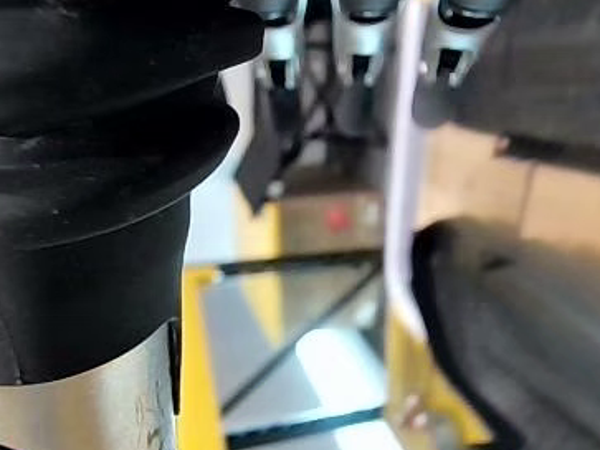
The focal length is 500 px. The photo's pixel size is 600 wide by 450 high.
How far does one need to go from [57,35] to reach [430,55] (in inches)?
4.56

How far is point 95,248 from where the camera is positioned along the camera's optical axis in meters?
0.072

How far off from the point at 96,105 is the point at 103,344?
4.4cm

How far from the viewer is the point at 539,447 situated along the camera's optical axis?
0.959 ft

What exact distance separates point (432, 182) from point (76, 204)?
1.297 ft

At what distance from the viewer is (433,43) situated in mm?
138

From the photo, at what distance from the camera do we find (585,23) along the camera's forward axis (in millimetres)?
261

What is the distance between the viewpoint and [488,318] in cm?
34.1

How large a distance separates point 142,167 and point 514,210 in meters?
0.302

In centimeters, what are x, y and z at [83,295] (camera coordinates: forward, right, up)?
(7.6, -3.2, -1.1)

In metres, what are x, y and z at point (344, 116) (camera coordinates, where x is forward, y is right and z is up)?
(0.167, 0.015, 0.036)

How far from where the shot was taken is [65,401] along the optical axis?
0.088 meters

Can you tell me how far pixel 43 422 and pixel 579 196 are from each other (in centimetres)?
27.2

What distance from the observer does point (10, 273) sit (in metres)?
0.070

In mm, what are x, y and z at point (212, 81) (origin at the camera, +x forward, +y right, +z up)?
(77, -14, 22)

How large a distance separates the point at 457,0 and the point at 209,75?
6.9 centimetres

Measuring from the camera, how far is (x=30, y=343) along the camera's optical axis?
7.9cm

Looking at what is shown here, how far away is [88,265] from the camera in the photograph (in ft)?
0.241

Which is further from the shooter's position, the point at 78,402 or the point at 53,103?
the point at 78,402

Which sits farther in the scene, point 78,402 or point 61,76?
point 78,402
